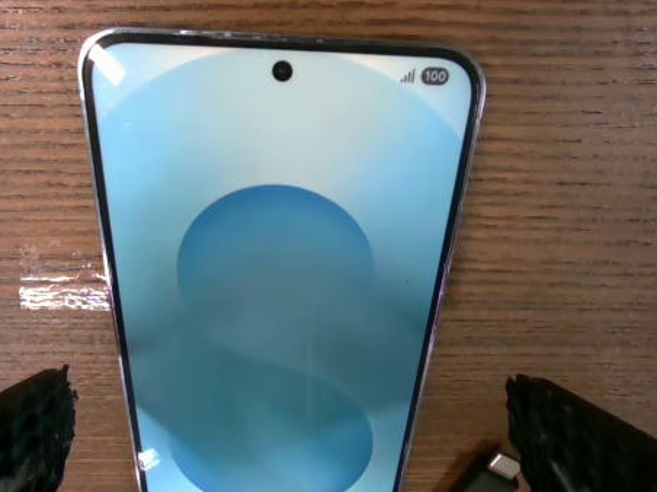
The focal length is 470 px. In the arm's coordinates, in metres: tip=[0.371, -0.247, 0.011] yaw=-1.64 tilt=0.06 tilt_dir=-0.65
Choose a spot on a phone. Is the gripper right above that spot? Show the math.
Phone: pixel (282, 144)
Spot straight below the gripper: (295, 357)
Error right in the picture ≈ -0.002 m
Error up in the picture ≈ 0.049 m
Picture right, in the arm's axes = (cos(yaw), sin(yaw)) = (cos(-1.64), sin(-1.64)) = (-0.069, -0.998)
Picture up, in the arm's axes = (-sin(yaw), cos(yaw)) = (0.998, -0.069)
Move = error right * picture right + error up * picture up = -0.002 * (-0.069, -0.998) + 0.049 * (0.998, -0.069) = (0.049, -0.001) m
Target = tip + move = (0.371, -0.247) + (0.049, -0.001) = (0.420, -0.248) m
Distance to move = sqrt(0.049^2 + (-0.001)^2) = 0.049 m
Lined up (within 0.02 m)? 0.049 >= 0.02, so no
